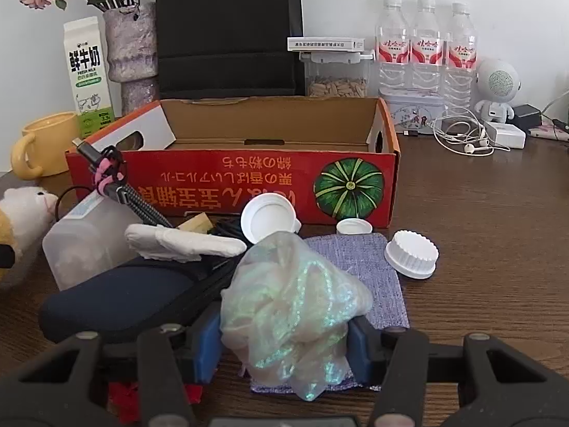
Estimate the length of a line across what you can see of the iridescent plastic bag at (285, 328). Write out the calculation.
Physical span ~ 4.8 cm
Opposite edges: (252, 376), (332, 263)
Span in pixels = sqrt((332 - 252)**2 + (376 - 263)**2) = 138 px
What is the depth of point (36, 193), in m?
0.297
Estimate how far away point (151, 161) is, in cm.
33.8
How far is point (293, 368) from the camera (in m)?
0.123
